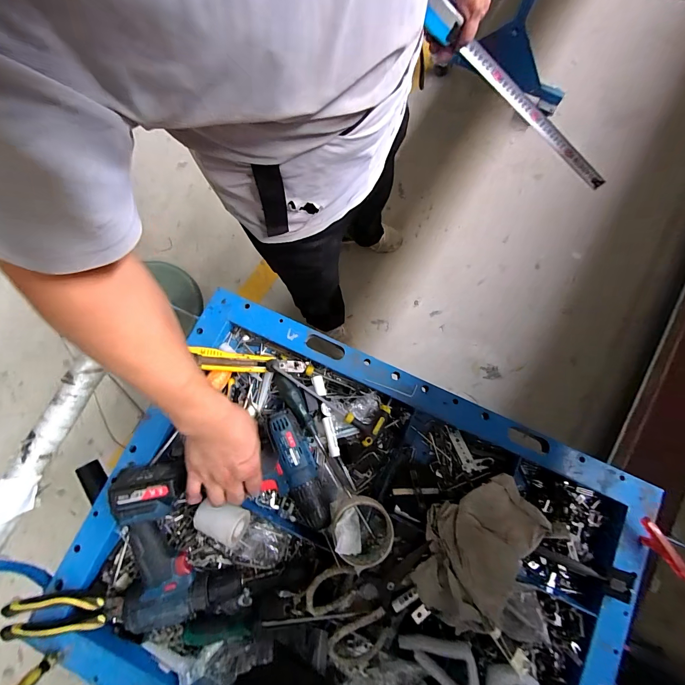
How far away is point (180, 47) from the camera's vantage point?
0.185 meters

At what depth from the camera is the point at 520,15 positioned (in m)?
1.239

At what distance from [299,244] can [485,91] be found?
65.28 inches

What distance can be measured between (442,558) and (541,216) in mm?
1510

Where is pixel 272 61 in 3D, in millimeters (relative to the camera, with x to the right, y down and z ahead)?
(-45, -183, 219)

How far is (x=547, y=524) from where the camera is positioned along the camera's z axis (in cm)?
50.1

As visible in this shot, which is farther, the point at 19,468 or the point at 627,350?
the point at 627,350

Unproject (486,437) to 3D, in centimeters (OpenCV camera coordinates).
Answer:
(23.9, 15.7, 55.5)

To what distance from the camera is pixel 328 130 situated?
0.341m

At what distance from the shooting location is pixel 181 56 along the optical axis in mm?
191

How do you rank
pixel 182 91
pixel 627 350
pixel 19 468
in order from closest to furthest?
1. pixel 182 91
2. pixel 19 468
3. pixel 627 350

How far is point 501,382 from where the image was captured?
1.293 meters

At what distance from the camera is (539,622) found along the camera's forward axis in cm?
47.1

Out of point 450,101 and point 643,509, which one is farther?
point 450,101

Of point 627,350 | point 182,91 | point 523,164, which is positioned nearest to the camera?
point 182,91

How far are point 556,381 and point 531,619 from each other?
3.348 ft

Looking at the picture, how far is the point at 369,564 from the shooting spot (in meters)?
0.472

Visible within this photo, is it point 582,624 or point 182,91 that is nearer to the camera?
point 182,91

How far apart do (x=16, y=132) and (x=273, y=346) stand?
0.445 metres

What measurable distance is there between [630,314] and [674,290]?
0.633 ft

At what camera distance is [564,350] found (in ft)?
4.450

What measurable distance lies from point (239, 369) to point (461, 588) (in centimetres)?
45.7

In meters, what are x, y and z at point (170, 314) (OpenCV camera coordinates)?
(-0.187, -0.031, 0.364)
